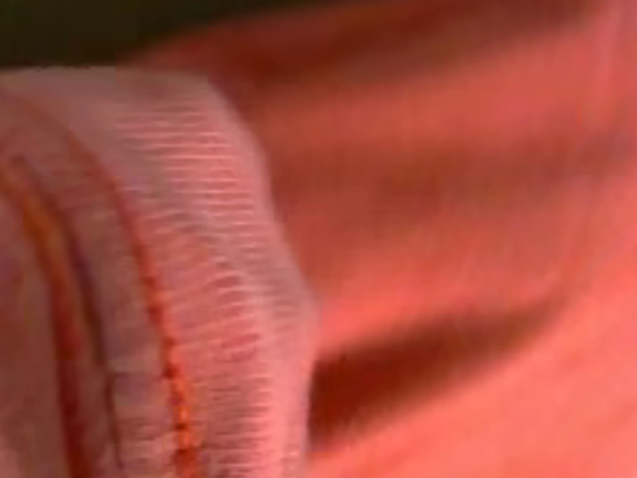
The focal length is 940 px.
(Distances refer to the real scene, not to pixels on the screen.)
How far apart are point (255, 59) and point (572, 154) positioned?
0.186ft

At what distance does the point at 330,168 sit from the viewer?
163 millimetres

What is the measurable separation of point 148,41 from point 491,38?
59 millimetres

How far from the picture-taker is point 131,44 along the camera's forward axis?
0.17m

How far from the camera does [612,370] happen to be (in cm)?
18.6

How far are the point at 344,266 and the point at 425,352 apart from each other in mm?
23

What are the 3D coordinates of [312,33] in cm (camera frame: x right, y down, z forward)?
(-0.2, -3.5, 16.5)

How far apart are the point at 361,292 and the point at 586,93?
0.05 metres

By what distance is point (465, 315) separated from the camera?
0.568 feet

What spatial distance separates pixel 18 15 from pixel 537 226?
3.88 inches

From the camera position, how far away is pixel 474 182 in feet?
0.55

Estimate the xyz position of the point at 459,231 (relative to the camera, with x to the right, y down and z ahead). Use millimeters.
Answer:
(24, -1, 169)

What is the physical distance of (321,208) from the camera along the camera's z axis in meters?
0.16

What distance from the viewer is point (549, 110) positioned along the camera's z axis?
165 millimetres

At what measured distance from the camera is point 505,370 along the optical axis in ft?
0.59

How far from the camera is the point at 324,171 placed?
16.3cm

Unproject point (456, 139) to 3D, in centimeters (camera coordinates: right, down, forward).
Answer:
(2.3, -1.6, 16.5)

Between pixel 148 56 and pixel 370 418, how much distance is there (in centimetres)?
7.7
